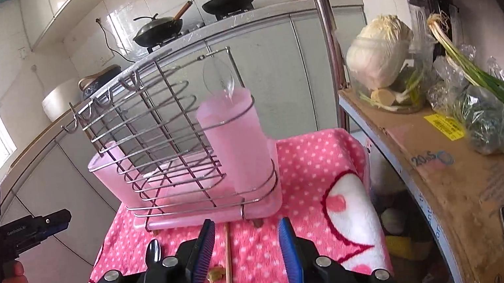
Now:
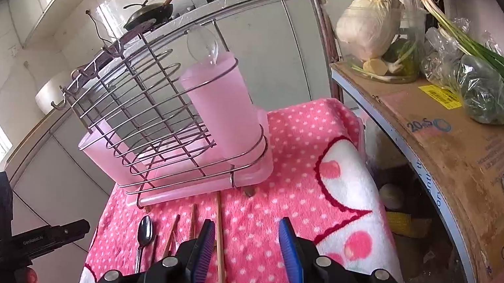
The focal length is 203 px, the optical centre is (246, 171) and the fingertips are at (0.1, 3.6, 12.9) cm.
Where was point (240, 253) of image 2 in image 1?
[248, 282]
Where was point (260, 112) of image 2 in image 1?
[269, 142]
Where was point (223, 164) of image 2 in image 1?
[234, 197]
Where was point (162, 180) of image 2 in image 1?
[172, 207]
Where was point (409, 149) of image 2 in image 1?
[412, 182]
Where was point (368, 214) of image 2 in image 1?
[371, 248]
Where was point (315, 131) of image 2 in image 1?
[323, 163]
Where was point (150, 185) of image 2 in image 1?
[160, 211]
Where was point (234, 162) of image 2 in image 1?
[245, 196]
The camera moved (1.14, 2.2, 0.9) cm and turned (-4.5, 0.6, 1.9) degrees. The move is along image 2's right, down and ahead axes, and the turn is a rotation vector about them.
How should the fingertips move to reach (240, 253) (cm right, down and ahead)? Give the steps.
Same point in image 1: (248, 282)
Lens distortion: too large to triangulate
Estimated depth ≈ 21.7 cm
Right of the camera ≈ -0.7 cm
Down from the camera ≈ 9.3 cm
From the fingertips = (right, down, depth) − fingertips = (-0.7, 9.3, 21.7) − (0.1, 3.6, 12.9) = (-0.8, 5.7, 8.8) cm
Would the fingertips close on that exact spot? no
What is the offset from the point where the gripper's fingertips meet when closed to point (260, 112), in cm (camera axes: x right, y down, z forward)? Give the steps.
Same point in image 1: (269, 142)
Lens distortion: too large to triangulate
Estimated depth ≈ 33.9 cm
Right of the camera ≈ 2.4 cm
Down from the camera ≈ -10.2 cm
From the fingertips = (right, down, depth) − fingertips = (2.4, -10.2, 33.9) − (0.1, 3.6, 12.9) = (2.3, -13.8, 21.0) cm
Would the fingertips close on that exact spot? no
